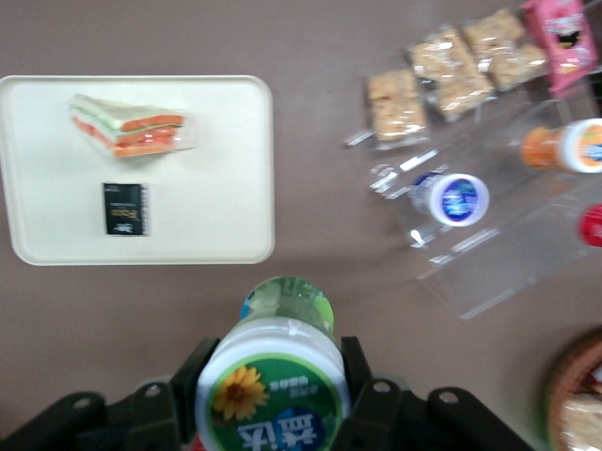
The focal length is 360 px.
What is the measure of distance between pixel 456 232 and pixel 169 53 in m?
0.49

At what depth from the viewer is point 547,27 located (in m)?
0.44

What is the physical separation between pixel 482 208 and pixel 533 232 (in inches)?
9.87

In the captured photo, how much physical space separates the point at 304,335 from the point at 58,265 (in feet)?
1.84

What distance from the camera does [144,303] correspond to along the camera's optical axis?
0.56 m

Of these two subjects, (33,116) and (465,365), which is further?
(465,365)

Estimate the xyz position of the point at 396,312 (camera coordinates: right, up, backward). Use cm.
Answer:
(14.3, -13.6, -56.7)

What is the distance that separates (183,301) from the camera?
1.823 feet

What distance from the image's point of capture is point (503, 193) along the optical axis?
53.7 cm

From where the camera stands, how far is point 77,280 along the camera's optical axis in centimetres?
54.7

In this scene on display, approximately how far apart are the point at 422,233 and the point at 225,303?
1.049 feet

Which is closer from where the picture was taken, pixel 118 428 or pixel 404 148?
pixel 118 428

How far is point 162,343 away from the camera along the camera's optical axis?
0.57 m

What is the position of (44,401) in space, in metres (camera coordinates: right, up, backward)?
(-0.419, -0.283, -0.577)

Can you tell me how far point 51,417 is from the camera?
3.71 inches

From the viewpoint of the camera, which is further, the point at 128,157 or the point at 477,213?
the point at 128,157

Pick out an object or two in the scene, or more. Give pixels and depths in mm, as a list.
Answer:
- green gum (273,385): 117 mm

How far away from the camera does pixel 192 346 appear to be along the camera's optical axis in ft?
1.86
